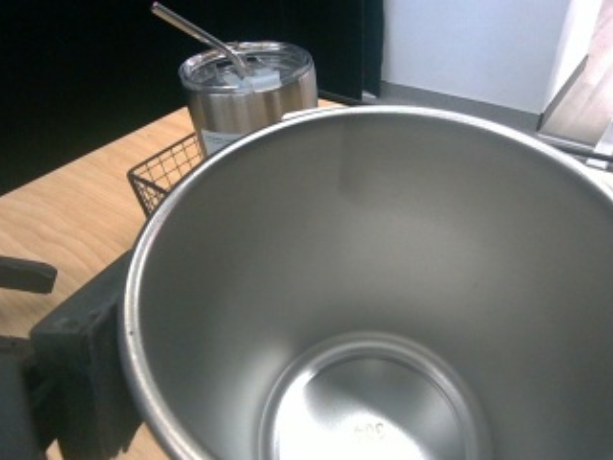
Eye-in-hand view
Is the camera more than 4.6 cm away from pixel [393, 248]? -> yes
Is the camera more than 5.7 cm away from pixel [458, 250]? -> yes
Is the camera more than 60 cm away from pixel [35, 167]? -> yes
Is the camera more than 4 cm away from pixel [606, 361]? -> yes
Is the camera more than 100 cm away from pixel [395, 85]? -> yes
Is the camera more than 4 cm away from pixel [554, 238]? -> yes
